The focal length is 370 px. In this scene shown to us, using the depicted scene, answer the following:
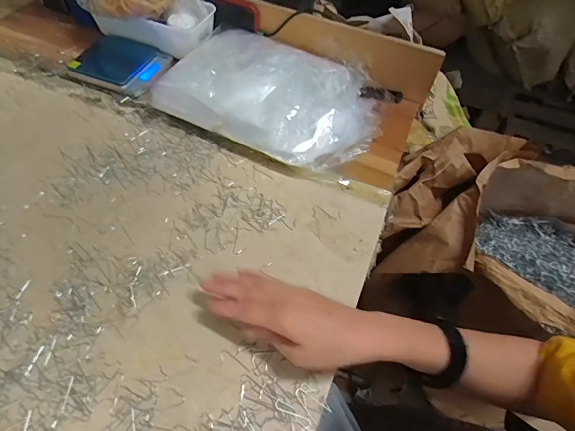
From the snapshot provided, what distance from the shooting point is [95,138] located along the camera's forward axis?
50.0cm

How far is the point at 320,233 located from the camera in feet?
1.45

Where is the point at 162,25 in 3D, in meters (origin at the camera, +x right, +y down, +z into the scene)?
(-0.187, -0.284, 0.553)

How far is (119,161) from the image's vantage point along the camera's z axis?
0.48 metres

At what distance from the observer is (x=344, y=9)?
1930 mm

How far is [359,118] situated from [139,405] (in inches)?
17.04

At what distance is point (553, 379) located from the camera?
0.33 metres

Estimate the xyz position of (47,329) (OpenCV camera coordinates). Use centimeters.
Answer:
(-23.1, 11.0, 35.5)

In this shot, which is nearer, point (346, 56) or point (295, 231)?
point (295, 231)

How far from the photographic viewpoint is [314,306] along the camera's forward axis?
331mm

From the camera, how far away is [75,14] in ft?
2.09

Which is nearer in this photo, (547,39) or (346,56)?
(346,56)

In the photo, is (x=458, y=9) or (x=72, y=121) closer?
(x=72, y=121)

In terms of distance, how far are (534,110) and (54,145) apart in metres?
1.60

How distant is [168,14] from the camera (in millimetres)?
570

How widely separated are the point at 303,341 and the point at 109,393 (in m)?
0.18

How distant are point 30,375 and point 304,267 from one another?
0.905ft

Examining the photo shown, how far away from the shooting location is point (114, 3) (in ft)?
1.72

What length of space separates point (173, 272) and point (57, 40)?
48.5 cm

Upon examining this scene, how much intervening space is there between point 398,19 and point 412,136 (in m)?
0.41

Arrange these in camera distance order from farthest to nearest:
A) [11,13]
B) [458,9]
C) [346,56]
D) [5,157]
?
[458,9] > [11,13] > [346,56] > [5,157]

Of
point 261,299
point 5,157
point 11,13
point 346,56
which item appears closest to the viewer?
point 261,299

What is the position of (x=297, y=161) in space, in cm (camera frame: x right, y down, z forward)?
(1.3, -6.9, 47.5)
